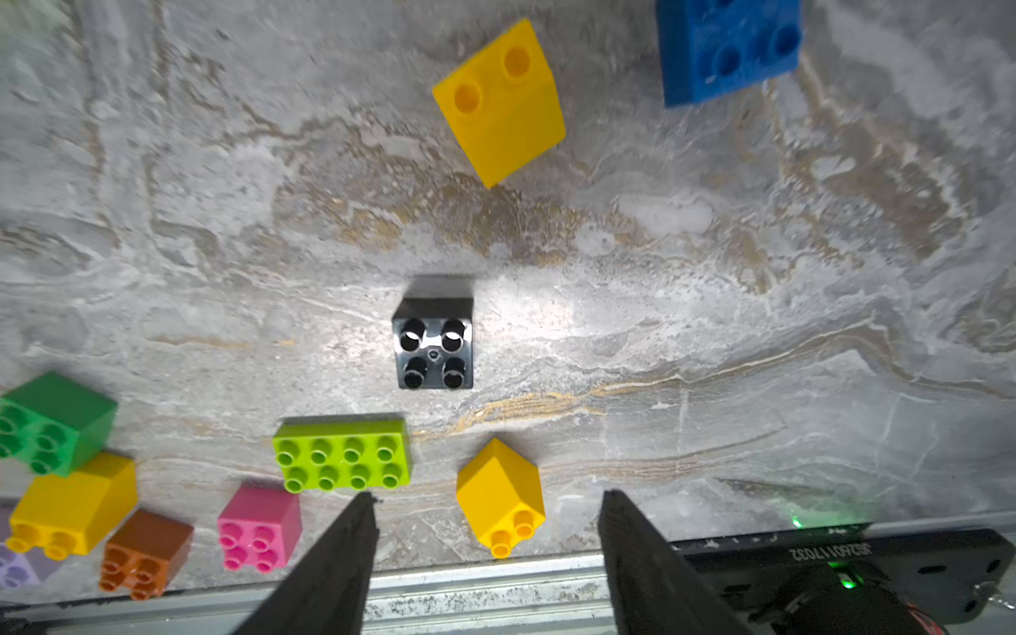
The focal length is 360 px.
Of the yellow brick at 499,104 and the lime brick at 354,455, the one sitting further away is the lime brick.
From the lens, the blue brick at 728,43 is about 4.2 inches away.
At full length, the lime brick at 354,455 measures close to 2.5 inches.
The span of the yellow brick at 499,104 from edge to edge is 1.3 inches.
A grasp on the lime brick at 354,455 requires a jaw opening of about 1.3 inches.
